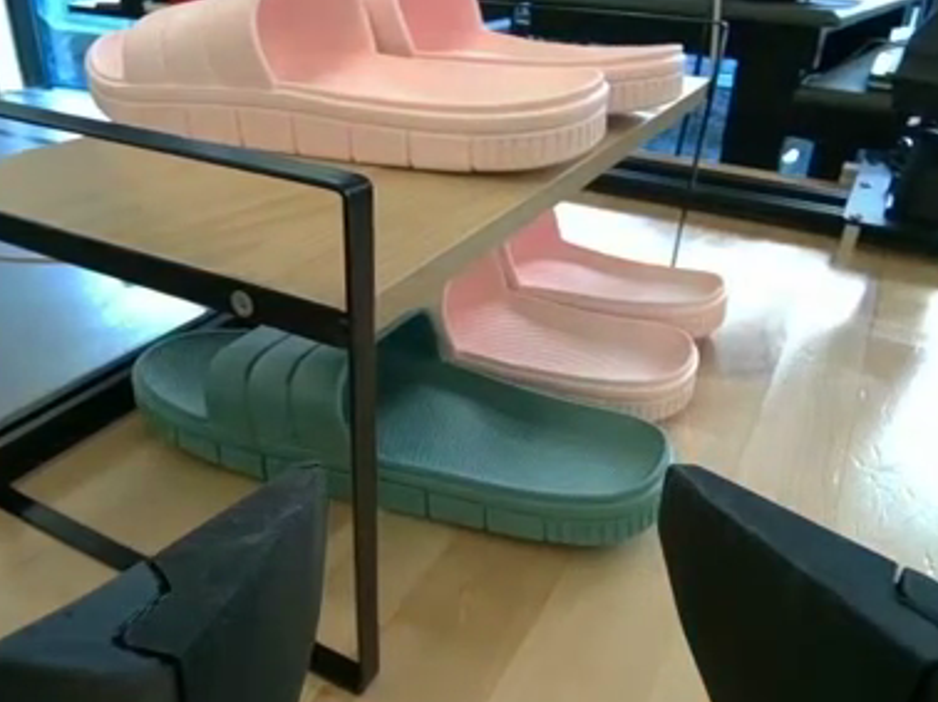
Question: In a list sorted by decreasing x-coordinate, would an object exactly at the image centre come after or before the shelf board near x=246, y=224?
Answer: Before.

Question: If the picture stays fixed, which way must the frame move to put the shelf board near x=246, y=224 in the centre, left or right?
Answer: Left.

